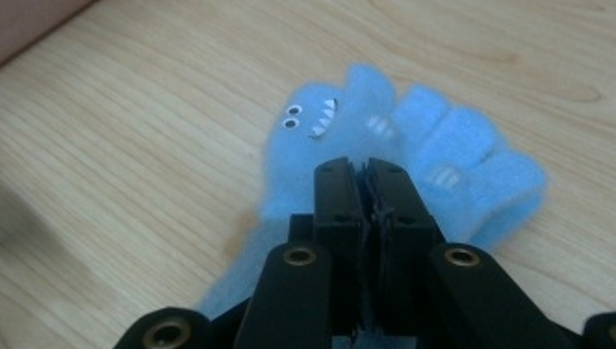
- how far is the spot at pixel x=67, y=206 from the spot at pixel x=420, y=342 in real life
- Around 6.1 in.
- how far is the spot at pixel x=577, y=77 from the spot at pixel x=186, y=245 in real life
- Around 7.8 in.
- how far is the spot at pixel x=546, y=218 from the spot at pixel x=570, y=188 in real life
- Around 0.8 in.
